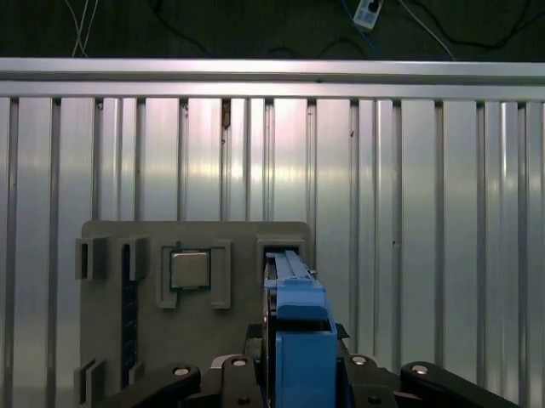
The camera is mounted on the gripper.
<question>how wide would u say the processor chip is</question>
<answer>I'd say 3.3 centimeters.</answer>
